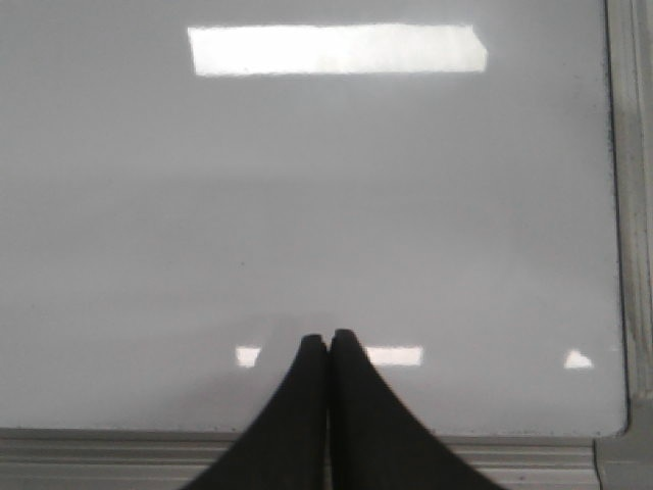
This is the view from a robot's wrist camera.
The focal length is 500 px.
depth from camera for the side rail at column 635, row 205
Reply in plain English.
Answer: Somewhere near 6.6 inches.
the 3d offset from hand to the whiteboard at column 307, row 205 in hand frame
Reply in plain English.
Answer: You'd move 0.3 inches left, 0.9 inches up and 2.3 inches forward.
I need to center on the side rail at column 635, row 205. Shift left or right? Reply in plain English.
Answer: Pretty sure it's right.
